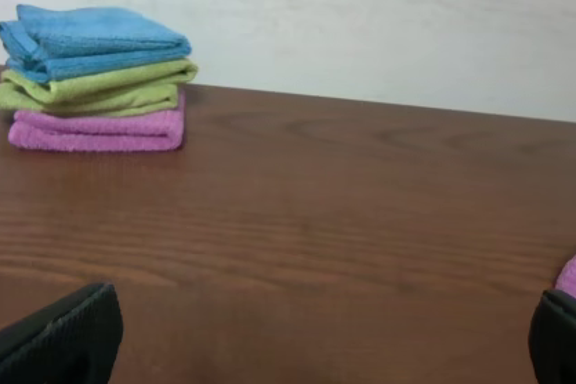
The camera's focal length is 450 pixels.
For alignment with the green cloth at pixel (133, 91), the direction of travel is left.
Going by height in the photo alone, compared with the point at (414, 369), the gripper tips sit higher.
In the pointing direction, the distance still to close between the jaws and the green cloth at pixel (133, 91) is 37 centimetres.
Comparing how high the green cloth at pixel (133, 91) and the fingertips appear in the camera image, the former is higher.
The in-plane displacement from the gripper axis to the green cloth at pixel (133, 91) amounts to 19 centimetres to the left and 8 centimetres down.
